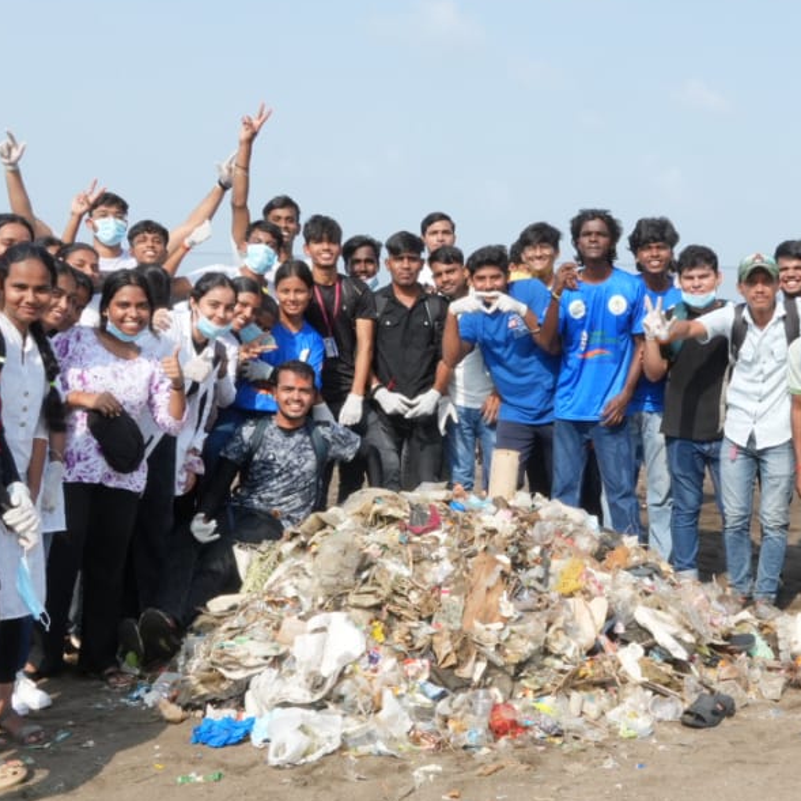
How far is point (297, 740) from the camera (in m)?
4.953
